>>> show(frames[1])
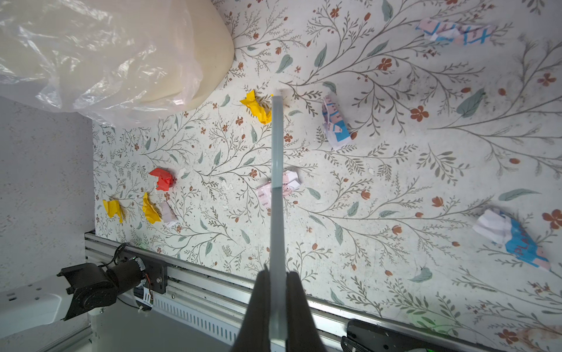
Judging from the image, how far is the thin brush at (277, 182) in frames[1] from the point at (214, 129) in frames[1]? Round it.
13in
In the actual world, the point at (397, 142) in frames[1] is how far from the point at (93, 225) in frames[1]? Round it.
36in
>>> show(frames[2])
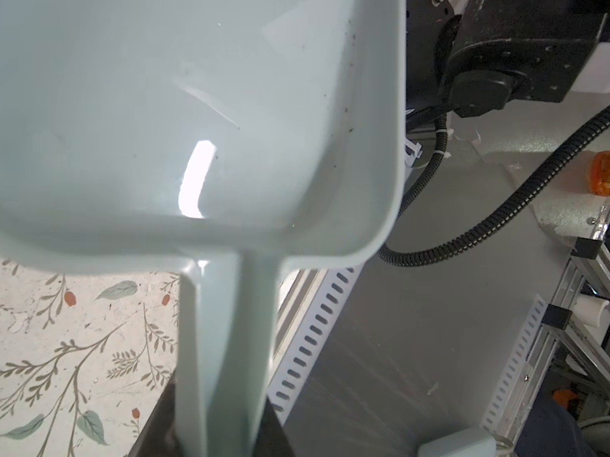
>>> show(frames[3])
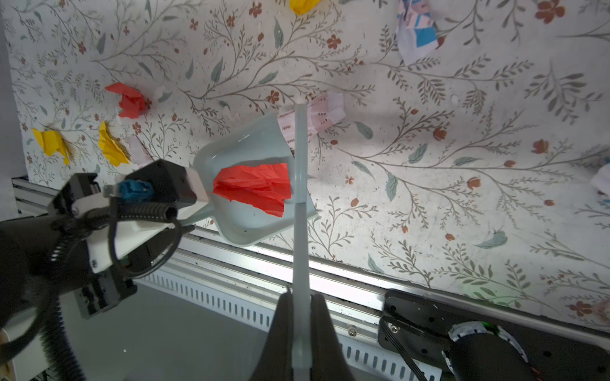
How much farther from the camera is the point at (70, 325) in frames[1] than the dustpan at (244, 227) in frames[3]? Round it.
13in
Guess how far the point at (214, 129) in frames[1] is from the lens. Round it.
16in
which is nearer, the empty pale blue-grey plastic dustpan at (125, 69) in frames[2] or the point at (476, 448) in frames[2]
the empty pale blue-grey plastic dustpan at (125, 69) in frames[2]
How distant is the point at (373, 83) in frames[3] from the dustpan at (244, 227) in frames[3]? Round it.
9in
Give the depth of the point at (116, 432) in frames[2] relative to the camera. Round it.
9in
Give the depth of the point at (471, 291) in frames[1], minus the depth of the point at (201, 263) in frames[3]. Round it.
-5in
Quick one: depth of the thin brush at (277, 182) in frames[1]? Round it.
4in
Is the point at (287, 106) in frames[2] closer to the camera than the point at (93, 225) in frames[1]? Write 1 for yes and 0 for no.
1
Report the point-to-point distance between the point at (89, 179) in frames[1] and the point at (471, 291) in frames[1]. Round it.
38in
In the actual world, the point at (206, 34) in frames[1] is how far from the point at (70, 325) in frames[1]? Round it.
36in
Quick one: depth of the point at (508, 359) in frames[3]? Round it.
8in
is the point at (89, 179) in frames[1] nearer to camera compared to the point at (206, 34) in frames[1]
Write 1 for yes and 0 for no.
0
